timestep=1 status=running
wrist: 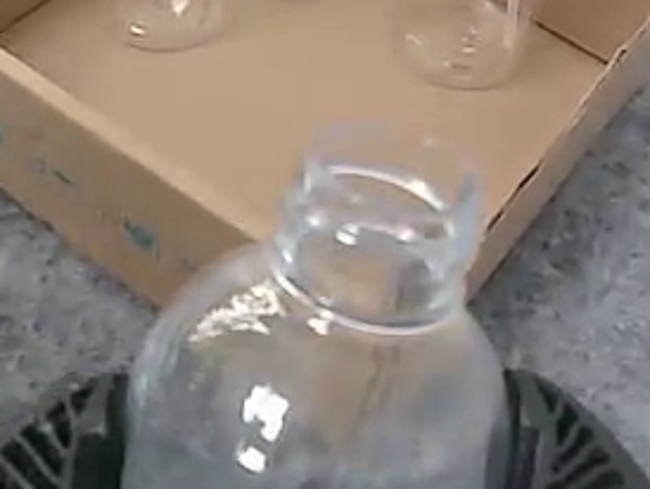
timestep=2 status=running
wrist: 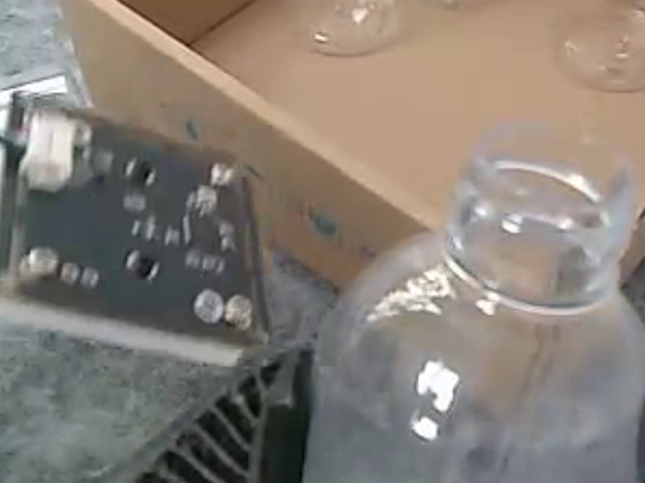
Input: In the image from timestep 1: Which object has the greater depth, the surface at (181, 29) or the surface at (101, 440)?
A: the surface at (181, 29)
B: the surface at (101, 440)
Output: A: the surface at (181, 29)
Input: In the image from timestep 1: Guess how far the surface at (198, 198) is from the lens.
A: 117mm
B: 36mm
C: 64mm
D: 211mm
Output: D: 211mm
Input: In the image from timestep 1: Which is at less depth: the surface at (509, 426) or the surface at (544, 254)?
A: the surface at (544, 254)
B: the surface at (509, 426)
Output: B: the surface at (509, 426)
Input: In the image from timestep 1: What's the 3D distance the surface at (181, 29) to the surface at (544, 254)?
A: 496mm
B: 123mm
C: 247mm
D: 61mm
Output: B: 123mm
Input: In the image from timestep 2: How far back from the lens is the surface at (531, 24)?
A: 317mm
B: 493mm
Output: A: 317mm
